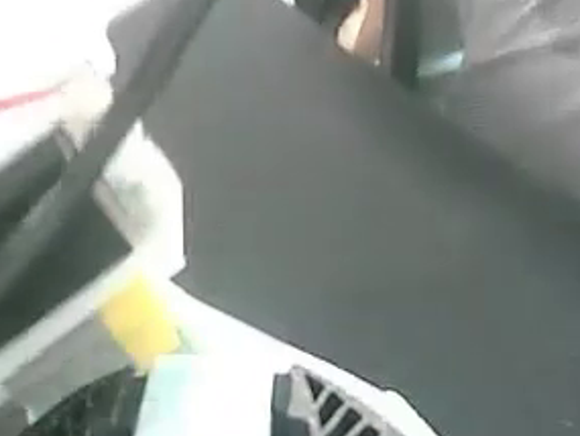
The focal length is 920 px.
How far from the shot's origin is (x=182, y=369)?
0.417 feet

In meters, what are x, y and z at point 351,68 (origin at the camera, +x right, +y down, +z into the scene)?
(0.039, -0.094, 0.588)

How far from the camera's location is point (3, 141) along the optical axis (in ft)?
0.356

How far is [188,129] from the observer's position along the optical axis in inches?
19.13

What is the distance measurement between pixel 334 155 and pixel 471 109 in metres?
0.189

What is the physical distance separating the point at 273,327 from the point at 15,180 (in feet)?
0.898

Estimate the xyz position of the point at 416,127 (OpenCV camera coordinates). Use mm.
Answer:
(74, -53, 545)

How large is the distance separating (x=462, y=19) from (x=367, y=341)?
1.047ft

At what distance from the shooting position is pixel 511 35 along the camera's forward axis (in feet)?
1.977

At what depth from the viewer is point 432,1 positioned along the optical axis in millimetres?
651

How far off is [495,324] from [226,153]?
0.162m

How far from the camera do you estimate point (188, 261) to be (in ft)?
1.311

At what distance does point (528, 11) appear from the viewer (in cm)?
58.5

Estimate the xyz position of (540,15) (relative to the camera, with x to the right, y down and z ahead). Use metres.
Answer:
(0.155, -0.125, 0.578)

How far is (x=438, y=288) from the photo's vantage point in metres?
0.425

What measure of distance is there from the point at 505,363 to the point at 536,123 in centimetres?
25.9

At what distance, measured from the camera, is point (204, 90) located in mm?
523
